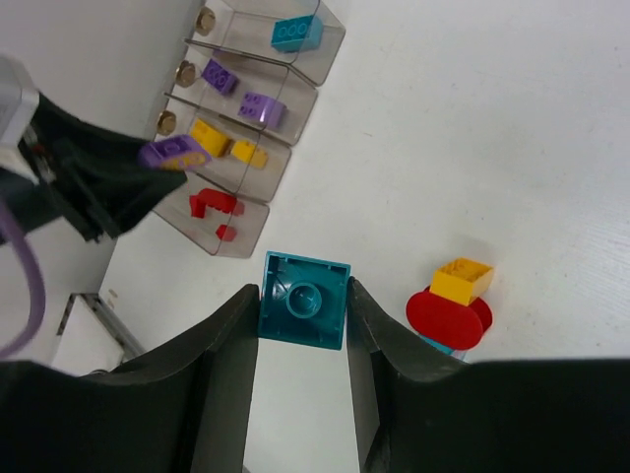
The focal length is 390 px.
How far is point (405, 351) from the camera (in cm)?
8.1
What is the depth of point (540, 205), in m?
0.329
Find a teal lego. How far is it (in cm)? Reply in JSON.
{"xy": [302, 305], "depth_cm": 14.4}
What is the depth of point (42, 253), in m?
0.689
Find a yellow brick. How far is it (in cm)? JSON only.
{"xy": [460, 281], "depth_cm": 29.8}
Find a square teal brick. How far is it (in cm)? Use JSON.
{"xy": [291, 30], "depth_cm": 48.7}
